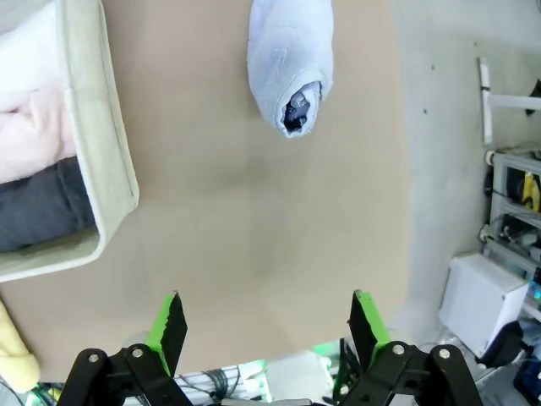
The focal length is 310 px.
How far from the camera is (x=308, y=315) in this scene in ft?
1.499

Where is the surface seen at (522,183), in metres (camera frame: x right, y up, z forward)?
(1.468, 0.154, 1.367)

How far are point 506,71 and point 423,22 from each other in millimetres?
742

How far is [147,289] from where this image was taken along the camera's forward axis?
395 mm

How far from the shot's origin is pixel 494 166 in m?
1.478

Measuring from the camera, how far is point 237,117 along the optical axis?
1.155ft

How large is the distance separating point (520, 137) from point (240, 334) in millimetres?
2137

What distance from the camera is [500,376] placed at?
2.305m

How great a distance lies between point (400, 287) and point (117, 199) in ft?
1.465

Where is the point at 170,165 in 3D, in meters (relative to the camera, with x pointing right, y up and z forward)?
(-0.120, 0.053, 0.353)

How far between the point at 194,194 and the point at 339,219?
0.643ft

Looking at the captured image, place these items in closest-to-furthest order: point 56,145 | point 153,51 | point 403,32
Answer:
point 56,145
point 153,51
point 403,32

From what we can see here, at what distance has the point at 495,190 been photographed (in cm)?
149.1

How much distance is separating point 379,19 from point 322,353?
668 mm

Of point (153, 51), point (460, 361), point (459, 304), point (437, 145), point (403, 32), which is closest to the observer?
point (460, 361)

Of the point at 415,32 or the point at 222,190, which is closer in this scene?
the point at 222,190

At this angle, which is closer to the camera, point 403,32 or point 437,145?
point 403,32

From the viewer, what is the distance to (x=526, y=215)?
1262 millimetres

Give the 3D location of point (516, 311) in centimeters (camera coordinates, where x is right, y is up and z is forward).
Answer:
(139.1, -58.0, 128.4)

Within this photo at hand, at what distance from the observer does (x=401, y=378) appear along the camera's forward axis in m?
0.087

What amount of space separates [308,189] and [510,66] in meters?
2.000

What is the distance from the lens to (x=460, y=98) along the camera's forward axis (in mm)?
1381

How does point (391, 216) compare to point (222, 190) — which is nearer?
point (222, 190)
